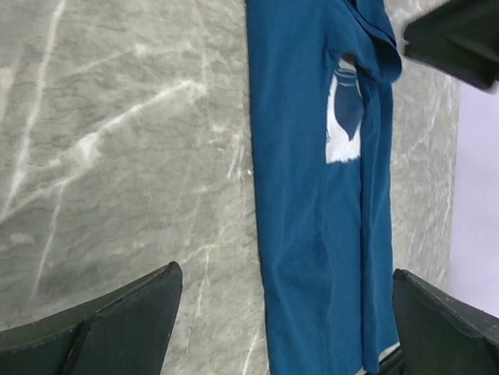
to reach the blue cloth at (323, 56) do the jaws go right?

Yes.

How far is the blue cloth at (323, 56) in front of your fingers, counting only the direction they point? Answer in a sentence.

The blue cloth at (323, 56) lies ahead of the gripper tips, along the gripper axis, by 26.0 cm.

